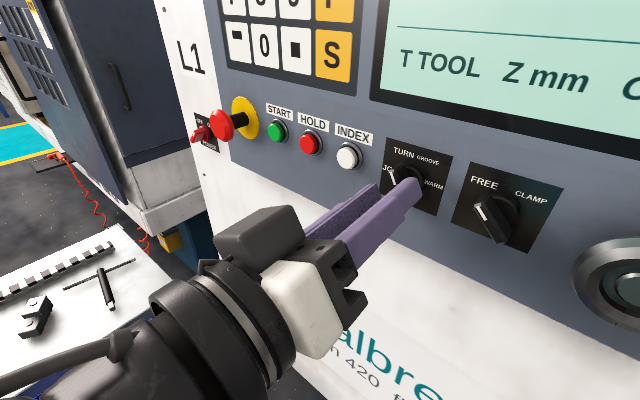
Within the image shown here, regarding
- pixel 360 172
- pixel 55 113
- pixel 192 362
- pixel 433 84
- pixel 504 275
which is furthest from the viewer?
pixel 55 113

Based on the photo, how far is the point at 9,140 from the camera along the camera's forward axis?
329.1 centimetres

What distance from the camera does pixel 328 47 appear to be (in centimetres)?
26.5

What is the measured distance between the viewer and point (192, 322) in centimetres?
10.8

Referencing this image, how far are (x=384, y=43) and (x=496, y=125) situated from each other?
0.341 feet

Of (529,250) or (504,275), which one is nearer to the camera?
(529,250)

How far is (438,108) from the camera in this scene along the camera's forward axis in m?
0.23

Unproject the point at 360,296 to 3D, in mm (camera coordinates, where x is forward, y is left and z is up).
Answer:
(147, -20, -48)

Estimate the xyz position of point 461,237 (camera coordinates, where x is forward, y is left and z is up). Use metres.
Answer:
(0.262, -0.125, -0.033)

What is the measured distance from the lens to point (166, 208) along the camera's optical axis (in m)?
1.30

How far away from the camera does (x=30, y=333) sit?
0.62m

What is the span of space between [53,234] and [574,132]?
2.70m

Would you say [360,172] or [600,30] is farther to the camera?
[360,172]

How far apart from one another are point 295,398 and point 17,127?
4.62 m

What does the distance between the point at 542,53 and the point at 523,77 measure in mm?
15

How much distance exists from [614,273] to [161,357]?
236 mm

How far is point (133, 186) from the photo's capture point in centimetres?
118.4

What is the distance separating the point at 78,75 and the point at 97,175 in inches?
18.77

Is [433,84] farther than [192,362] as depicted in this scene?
Yes

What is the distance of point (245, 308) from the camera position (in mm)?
121

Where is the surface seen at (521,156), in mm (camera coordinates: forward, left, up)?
(205, -139, 30)

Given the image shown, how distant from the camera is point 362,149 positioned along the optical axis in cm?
29.1

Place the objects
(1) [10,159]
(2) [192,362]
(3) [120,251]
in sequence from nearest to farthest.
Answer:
(2) [192,362]
(3) [120,251]
(1) [10,159]
